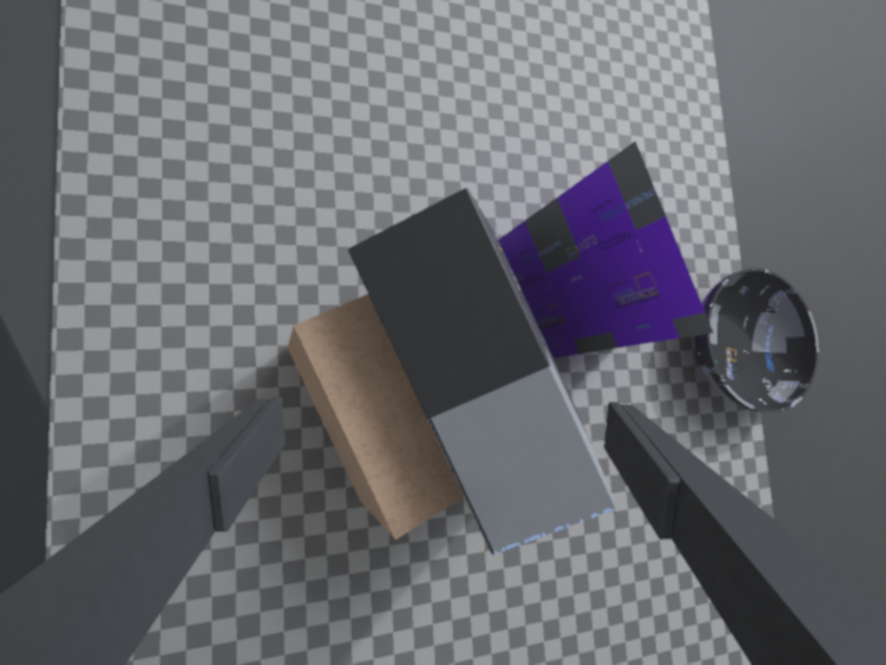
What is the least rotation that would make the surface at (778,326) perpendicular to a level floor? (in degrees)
44 deg
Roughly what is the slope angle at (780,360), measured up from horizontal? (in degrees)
44 deg
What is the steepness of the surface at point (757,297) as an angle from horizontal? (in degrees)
45 deg
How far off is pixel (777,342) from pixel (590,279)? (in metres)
0.176 m
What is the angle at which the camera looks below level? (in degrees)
70 deg
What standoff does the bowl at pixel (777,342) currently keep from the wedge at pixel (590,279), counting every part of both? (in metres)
0.020 m
